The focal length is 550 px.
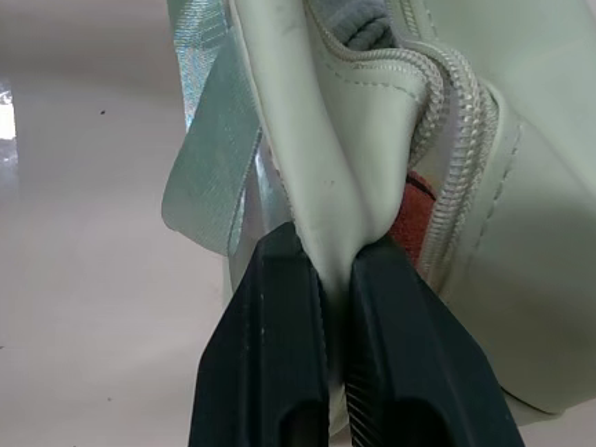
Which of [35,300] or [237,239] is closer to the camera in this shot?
[237,239]

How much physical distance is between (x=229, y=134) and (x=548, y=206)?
7.1 centimetres

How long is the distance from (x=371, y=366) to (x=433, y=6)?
0.272ft

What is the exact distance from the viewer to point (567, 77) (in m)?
0.101

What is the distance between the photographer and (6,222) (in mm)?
241

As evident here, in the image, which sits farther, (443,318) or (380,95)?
(380,95)

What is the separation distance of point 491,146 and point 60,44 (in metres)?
0.272

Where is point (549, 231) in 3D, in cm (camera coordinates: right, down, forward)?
(4.2, 0.1, 9.4)

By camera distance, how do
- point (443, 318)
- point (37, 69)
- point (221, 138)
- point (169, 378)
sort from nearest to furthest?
point (443, 318) → point (221, 138) → point (169, 378) → point (37, 69)

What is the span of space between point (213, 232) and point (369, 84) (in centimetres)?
6.6

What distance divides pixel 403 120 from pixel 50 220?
0.658ft

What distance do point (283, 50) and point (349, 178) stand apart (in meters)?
0.023

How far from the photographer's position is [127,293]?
22.9 centimetres

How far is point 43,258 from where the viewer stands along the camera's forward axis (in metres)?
0.234

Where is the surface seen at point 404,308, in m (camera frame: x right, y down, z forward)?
(0.013, 0.010, 0.069)

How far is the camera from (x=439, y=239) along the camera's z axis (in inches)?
3.79

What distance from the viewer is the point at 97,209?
0.806 feet

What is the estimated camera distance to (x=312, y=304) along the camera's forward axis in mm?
69

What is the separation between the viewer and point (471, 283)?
0.330 feet

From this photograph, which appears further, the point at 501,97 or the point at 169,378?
the point at 169,378

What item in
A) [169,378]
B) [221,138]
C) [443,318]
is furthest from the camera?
[169,378]

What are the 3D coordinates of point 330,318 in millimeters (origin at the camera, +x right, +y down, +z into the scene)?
(4, 13, 77)

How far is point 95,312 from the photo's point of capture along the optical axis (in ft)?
0.739
